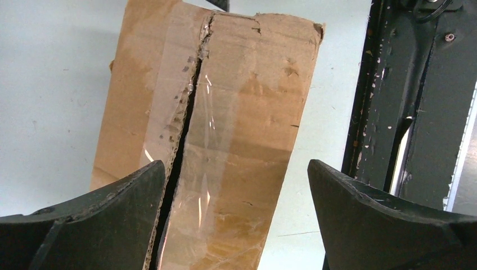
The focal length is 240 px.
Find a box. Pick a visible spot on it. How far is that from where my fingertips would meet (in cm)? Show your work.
Where the fingertips would meet: pixel (236, 164), depth ≈ 14.9 cm
Box: pixel (212, 68), depth ≈ 14.3 cm
Ahead = object depth − fingertip depth = 14.3 − 14.9 = -0.6 cm
Right of the fingertips ≈ -1.4 cm
Down from the fingertips ≈ -5.7 cm
Distance = √(ahead² + right² + down²) = √((-0.6)² + (-1.4)² + (-5.7)²) = 5.9 cm
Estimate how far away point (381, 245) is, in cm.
7.2
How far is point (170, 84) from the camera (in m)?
0.153
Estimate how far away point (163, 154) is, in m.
0.158
